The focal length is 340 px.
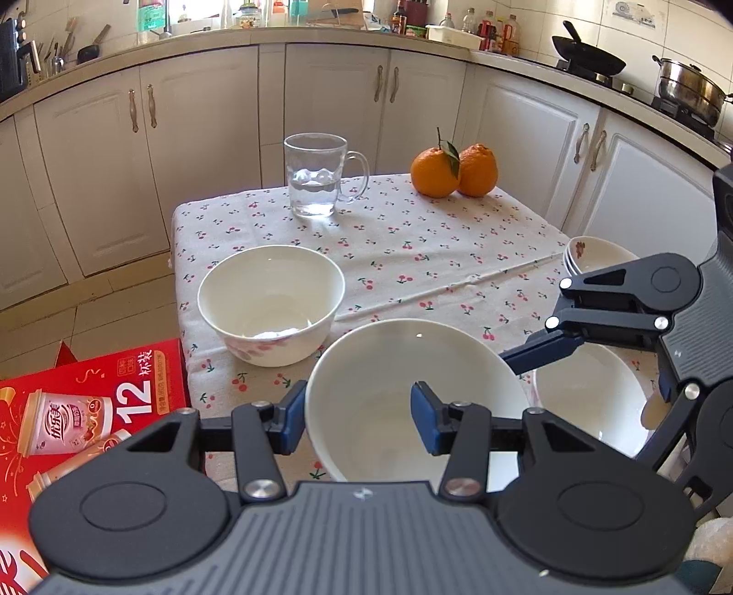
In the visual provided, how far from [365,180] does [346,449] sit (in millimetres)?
463

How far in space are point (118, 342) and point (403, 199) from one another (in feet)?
3.30

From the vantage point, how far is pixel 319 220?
1.399 feet

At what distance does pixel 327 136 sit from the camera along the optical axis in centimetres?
41.1

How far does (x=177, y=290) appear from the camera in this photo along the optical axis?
0.31m

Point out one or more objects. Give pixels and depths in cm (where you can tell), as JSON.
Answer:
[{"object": "glass mug", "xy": [316, 179]}, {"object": "flowered bowl", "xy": [270, 302], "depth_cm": 29.4}, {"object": "plain white bowl", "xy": [367, 412], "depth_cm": 17.3}, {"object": "bench", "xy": [412, 238], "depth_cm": 41.4}]

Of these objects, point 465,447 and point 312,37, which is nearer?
point 465,447

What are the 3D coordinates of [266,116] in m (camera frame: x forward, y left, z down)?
(0.953, 0.314, -0.620)

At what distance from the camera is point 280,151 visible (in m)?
1.06

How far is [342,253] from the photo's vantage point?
374 mm

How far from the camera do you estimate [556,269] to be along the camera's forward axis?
1.334ft

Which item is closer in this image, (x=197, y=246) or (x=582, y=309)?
(x=582, y=309)

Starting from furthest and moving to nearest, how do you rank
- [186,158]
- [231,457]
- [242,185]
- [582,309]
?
1. [242,185]
2. [186,158]
3. [231,457]
4. [582,309]

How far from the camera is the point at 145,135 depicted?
0.79 m

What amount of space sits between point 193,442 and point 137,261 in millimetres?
1253

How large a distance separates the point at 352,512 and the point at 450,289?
0.32 m

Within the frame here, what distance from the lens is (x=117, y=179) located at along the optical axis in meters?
0.82

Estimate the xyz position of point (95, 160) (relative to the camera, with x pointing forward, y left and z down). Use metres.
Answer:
(0.738, 0.825, -0.456)
